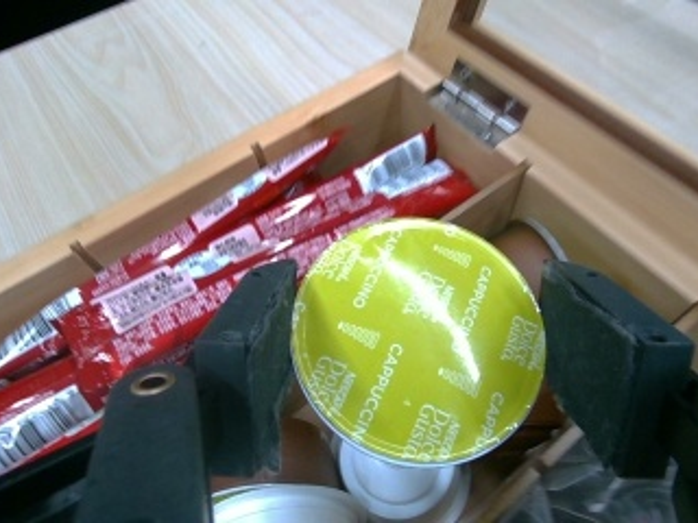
Which is closer to the camera if you compare the yellow cappuccino capsule @ (417, 336) and the spot at (55, 399)?
Between the spot at (55, 399) and the yellow cappuccino capsule @ (417, 336), the nearer to the camera turns out to be the yellow cappuccino capsule @ (417, 336).

What's the distance to the spot at (319, 31) from the camera position? [cm]
The range from the camera to the spot at (319, 31) is 34 centimetres.

I need to know if the spot at (341, 203) is closer than 30 centimetres to the camera.
Yes.

Is it more than 4.6 centimetres from the camera to the spot at (267, 397)?
Yes.

Which would the camera see as farther away: the spot at (605, 386) or the spot at (9, 83)?
Comparing how far the spot at (605, 386) and the spot at (9, 83) are from the camera, the farther is the spot at (9, 83).

How much distance separates the camera from the spot at (83, 105)? [cm]
From the lens, the spot at (83, 105) is about 32 centimetres away.

